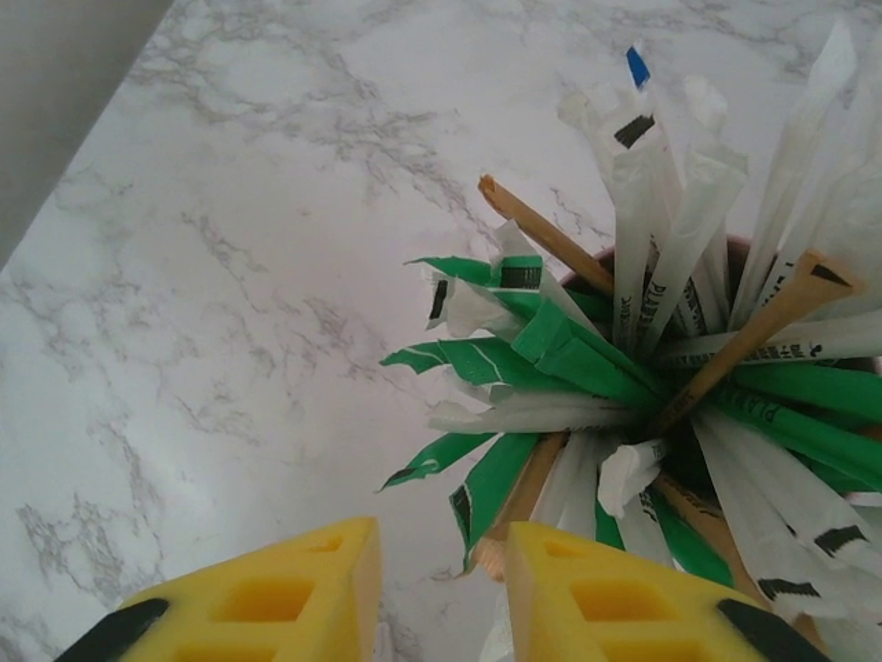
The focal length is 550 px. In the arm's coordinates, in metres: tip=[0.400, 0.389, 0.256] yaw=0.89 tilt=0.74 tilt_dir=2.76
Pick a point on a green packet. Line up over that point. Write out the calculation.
Green packet: pixel (478, 499)
Where the gripper would land: (476, 526)
Error right in the picture ≈ 0.000 m
Error up in the picture ≈ 0.006 m
Picture right, in the arm's axes = (cos(yaw), sin(yaw)) = (cos(0.89), sin(0.89)) = (0.629, 0.777)
Picture up, in the arm's axes = (-sin(yaw), cos(yaw)) = (-0.777, 0.629)
Move = error right × picture right + error up × picture up = 0.000 × (0.629, 0.777) + 0.006 × (-0.777, 0.629) = (-0.005, 0.004) m
Goal = tip + move = (0.400, 0.389) + (-0.005, 0.004) = (0.395, 0.393) m
Distance to move = √((-0.005)² + 0.004²) = 0.006 m
Lined up to begin with (within 0.02 m)? 0.006 < 0.02, so yes
